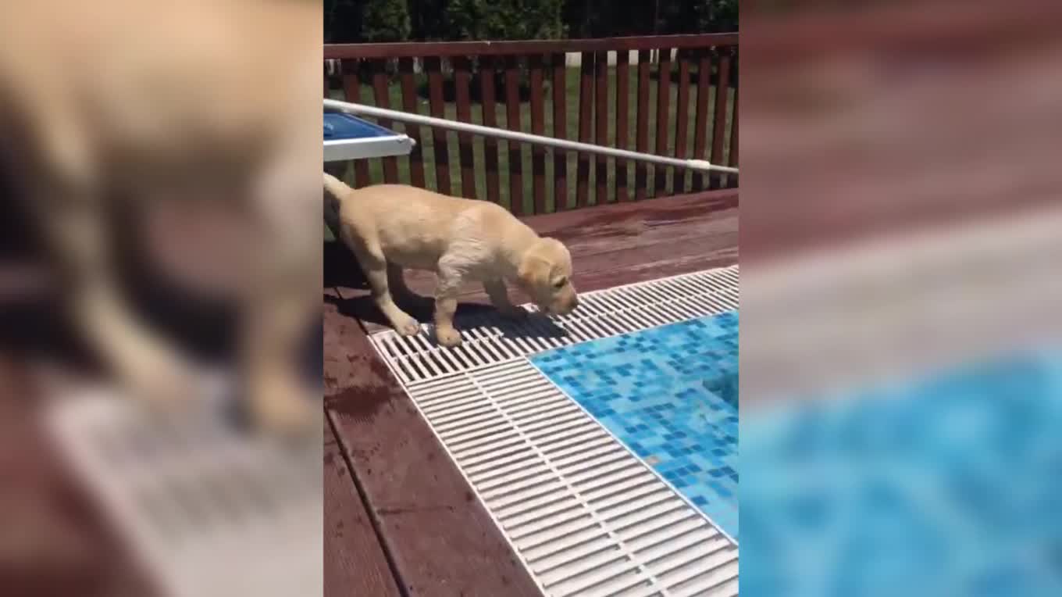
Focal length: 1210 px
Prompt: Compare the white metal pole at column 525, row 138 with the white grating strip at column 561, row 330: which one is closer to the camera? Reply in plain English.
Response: I'd say the white grating strip.

